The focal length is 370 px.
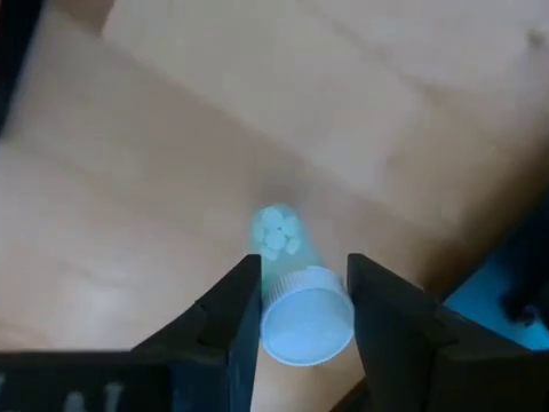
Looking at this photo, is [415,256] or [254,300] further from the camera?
[415,256]

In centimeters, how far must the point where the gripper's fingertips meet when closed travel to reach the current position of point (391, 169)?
6.5

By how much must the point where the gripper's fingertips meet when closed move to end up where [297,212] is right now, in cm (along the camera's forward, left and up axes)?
(4.8, 0.1, 1.5)

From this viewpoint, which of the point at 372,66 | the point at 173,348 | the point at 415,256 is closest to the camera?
the point at 173,348

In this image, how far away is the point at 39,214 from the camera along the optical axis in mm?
152

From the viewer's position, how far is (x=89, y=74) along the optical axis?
0.422 ft

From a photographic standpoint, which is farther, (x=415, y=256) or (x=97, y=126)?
(x=415, y=256)

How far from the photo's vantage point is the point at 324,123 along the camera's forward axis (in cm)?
14.1

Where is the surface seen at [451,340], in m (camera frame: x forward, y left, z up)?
(0.061, -0.029, -0.022)

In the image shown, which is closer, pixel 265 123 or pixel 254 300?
pixel 254 300

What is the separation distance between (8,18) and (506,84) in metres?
0.17

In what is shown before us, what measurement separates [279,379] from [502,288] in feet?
0.40

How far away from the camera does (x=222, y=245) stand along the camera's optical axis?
0.16 meters

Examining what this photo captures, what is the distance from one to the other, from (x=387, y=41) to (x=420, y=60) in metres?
0.01

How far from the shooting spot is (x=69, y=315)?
0.580ft

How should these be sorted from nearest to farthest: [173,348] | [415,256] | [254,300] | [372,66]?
[173,348], [254,300], [372,66], [415,256]

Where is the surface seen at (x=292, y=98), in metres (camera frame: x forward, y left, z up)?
(0.136, -0.006, 0.039)

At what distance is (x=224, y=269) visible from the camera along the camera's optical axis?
0.556ft

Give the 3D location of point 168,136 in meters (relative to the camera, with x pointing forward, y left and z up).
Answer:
(0.140, 0.040, 0.026)

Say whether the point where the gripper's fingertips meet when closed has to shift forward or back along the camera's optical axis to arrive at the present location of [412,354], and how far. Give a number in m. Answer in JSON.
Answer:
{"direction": "back", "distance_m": 0.038}

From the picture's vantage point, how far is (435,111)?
141mm

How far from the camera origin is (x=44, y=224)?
0.15 metres

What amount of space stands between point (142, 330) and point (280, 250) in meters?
0.10

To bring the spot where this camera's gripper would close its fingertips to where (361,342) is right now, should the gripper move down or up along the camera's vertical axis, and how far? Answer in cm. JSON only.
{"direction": "down", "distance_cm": 1.8}

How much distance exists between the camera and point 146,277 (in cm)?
16.9

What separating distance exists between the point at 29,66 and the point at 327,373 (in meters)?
0.20

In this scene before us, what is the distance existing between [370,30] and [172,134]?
80 mm
